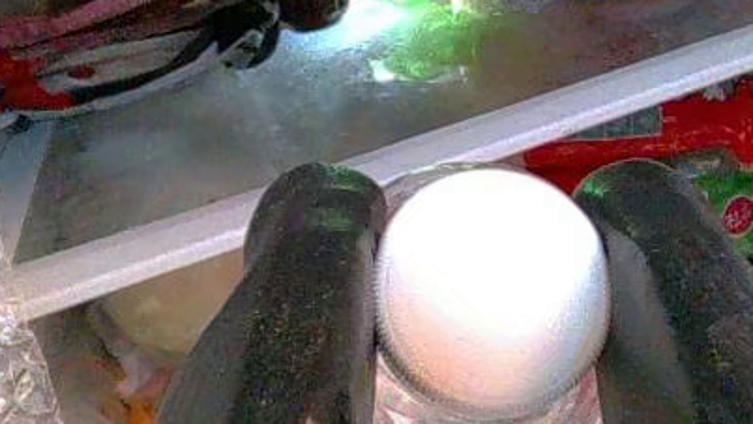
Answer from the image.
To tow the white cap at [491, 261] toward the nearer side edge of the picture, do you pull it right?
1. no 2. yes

2.

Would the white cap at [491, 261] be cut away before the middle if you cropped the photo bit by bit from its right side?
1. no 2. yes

2.

